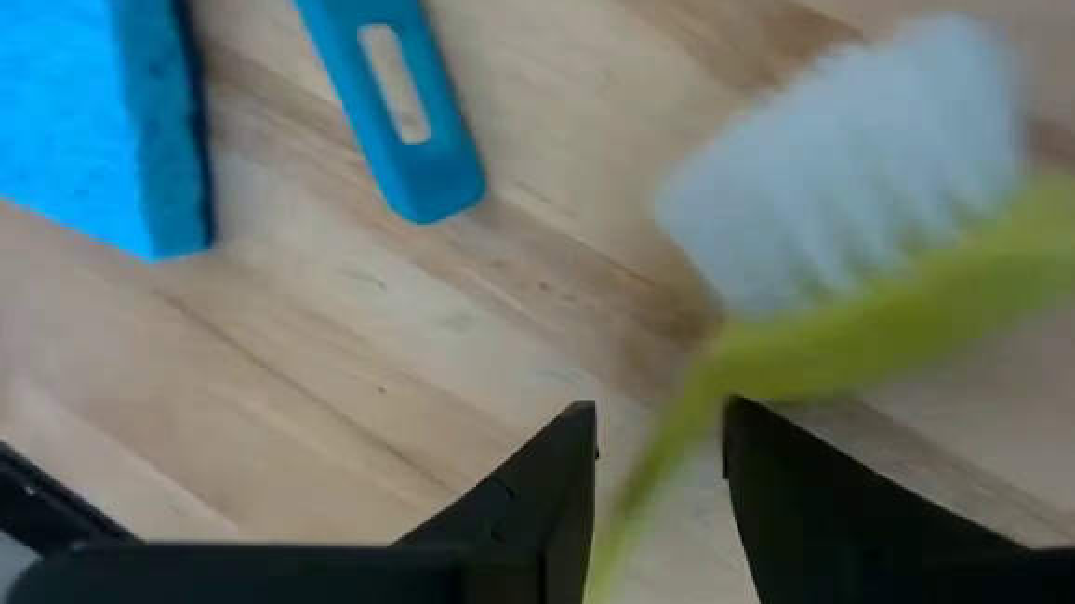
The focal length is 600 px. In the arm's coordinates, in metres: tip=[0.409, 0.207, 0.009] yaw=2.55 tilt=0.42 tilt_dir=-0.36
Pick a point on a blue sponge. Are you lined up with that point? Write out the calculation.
Blue sponge: pixel (101, 110)
Where the gripper would land: (662, 414)
Offset right in the image: about -0.107 m
Offset up in the image: about 0.052 m
Image right, in the arm's axes = (cos(yaw), sin(yaw)) = (cos(2.55), sin(2.55)) = (-0.830, 0.558)
Image up, in the arm's axes = (-sin(yaw), cos(yaw)) = (-0.558, -0.830)
Move = offset right * image right + offset up * image up = -0.107 * (-0.830, 0.558) + 0.052 * (-0.558, -0.830) = (0.060, -0.103) m
New position = tip + move = (0.409, 0.207) + (0.060, -0.103) = (0.469, 0.104) m
Distance to move = sqrt(0.060^2 + (-0.103)^2) = 0.119 m
Lined up (within 0.02 m)? 0.119 >= 0.02, so no
